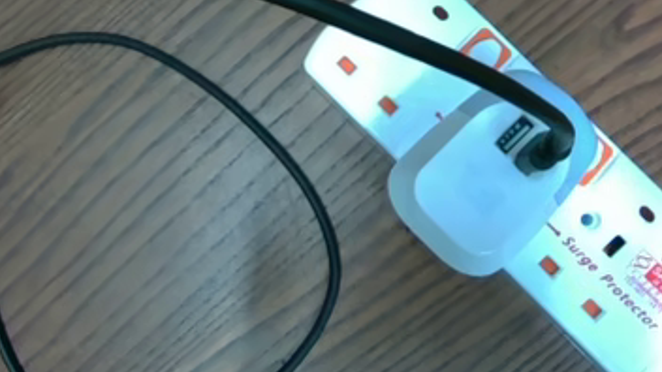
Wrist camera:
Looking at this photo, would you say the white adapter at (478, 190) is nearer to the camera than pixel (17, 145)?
yes

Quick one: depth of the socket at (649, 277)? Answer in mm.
approximately 235 millimeters

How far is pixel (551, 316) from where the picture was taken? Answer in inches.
approximately 10.4 inches

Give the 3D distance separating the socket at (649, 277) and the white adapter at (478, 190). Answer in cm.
approximately 8.4 centimeters

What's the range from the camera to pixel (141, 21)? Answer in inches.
approximately 10.6 inches

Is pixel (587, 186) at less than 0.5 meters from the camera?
yes

